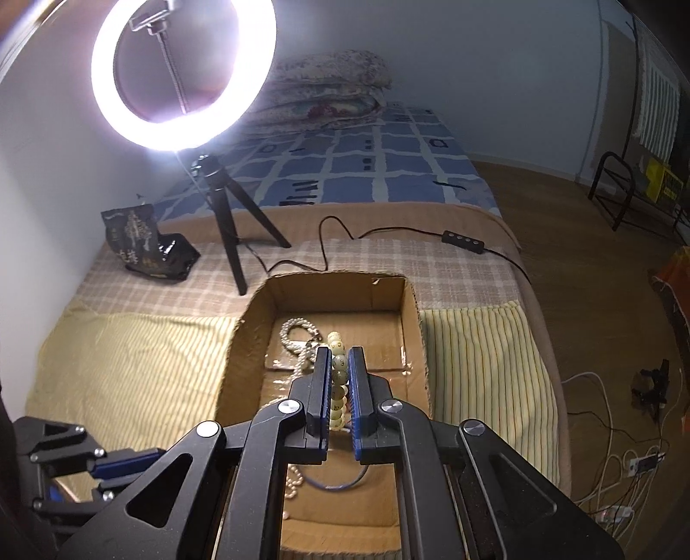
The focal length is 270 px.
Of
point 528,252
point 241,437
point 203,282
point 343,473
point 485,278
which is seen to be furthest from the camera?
point 528,252

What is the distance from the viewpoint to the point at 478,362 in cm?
25.4

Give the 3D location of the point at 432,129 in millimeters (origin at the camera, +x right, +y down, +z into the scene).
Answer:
(360, -607, 850)

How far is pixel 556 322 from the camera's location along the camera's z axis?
61.2 centimetres

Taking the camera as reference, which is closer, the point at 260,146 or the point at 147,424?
the point at 147,424

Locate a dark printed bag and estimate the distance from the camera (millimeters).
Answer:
[146,241], 360 millimeters

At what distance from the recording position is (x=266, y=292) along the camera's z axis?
0.295 m

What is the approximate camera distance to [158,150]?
25.4cm

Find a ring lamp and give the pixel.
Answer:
[183, 73]

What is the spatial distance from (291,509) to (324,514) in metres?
0.032

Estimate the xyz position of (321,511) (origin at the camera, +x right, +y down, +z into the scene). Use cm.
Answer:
(-1.6, 20.3, 17.5)

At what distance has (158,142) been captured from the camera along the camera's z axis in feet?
0.795

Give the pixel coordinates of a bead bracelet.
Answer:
[338, 375]

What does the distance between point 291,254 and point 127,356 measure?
1.057 ft

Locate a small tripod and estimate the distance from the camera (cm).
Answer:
[228, 216], 33.2 cm

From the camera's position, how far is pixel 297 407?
0.077 meters

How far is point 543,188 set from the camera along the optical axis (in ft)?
3.631

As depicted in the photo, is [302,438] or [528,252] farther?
[528,252]

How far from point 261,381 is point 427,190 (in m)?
0.489

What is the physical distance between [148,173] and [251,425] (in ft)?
3.154

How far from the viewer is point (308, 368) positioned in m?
0.269
